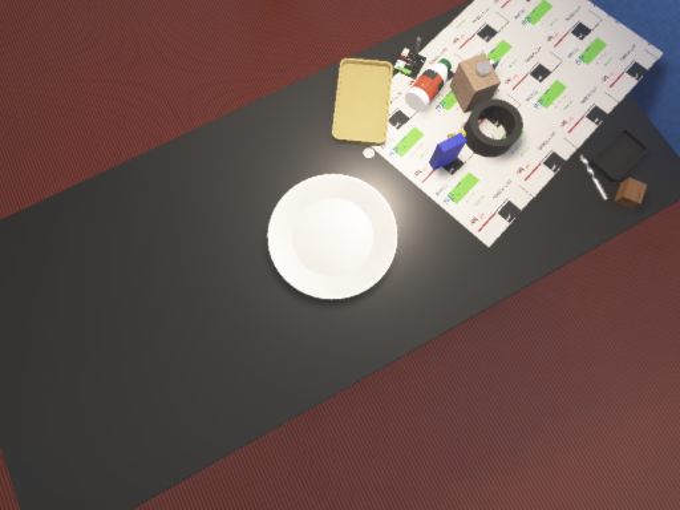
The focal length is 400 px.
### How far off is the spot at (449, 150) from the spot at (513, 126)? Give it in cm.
16.7 centimetres

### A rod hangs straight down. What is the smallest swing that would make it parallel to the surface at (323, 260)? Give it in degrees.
90 deg

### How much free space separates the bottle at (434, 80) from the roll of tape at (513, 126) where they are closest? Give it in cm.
8.3 centimetres

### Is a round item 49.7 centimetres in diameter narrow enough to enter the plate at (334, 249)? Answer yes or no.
no

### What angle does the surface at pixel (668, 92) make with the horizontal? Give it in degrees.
90 deg

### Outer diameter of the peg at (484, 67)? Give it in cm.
2.9 centimetres

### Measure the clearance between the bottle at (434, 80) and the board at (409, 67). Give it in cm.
1.5 centimetres

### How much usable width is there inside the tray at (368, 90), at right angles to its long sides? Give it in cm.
10.6 centimetres

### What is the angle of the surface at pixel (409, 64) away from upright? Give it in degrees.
89 deg

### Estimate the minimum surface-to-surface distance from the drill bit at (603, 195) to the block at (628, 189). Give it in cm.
1.6 centimetres

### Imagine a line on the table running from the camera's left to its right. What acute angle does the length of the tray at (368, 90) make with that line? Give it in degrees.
84 deg

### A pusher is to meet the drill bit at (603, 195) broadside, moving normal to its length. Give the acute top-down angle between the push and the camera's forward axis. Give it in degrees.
69 deg

